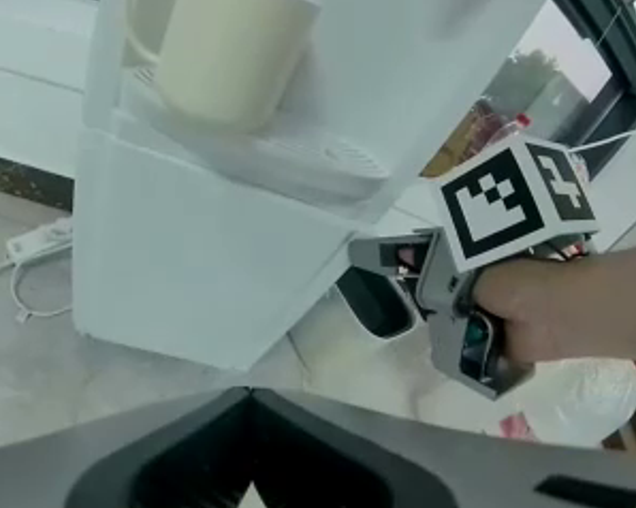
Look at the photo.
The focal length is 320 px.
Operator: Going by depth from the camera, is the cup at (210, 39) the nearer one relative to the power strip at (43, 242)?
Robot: yes
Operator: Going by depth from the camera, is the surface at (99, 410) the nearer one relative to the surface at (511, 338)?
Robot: no
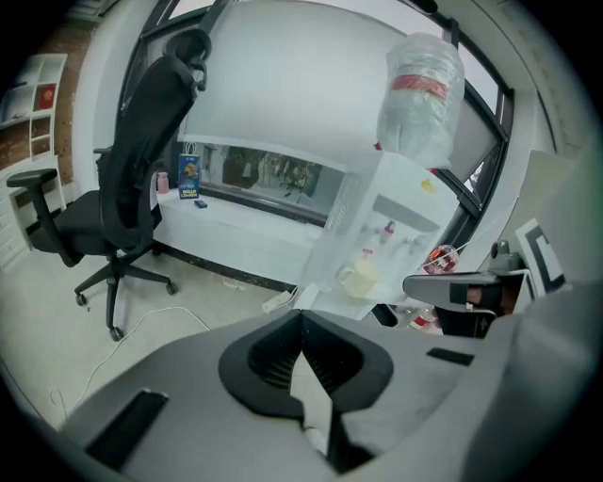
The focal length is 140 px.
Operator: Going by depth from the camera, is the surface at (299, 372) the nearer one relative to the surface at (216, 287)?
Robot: yes
